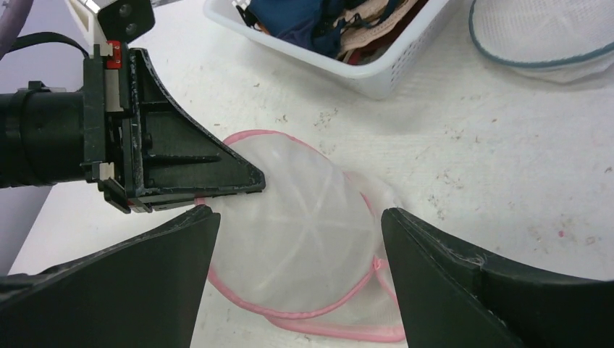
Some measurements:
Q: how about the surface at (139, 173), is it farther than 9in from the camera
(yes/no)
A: no
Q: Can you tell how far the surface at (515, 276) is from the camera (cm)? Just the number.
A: 6.4
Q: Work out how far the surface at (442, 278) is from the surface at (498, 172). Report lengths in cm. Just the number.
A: 28.5
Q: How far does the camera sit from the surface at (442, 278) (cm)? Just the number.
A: 8.7
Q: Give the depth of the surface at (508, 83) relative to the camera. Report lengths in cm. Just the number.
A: 35.3
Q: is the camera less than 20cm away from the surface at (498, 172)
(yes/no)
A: no
